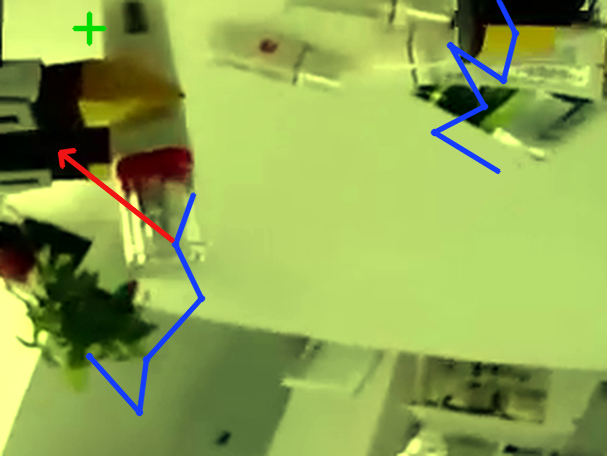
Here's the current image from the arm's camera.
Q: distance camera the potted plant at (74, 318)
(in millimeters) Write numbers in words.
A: nine hundred thirty-nine millimetres
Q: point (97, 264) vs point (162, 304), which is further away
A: point (162, 304)
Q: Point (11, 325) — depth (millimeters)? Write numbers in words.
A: one thousand nine hundred eighty millimetres
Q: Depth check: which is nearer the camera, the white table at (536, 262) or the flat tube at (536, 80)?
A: the flat tube
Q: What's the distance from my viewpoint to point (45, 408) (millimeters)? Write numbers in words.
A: two thousand seventy-five millimetres
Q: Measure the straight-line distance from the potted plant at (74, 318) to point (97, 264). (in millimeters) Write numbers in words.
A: one hundred forty-seven millimetres
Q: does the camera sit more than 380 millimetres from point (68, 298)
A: yes
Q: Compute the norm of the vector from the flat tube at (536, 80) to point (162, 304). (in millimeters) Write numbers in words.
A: one thousand five hundred eighty-nine millimetres
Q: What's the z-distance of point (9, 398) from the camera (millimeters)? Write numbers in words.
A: one thousand nine hundred fifteen millimetres
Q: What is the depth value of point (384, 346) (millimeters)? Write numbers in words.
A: one thousand one hundred ninety millimetres
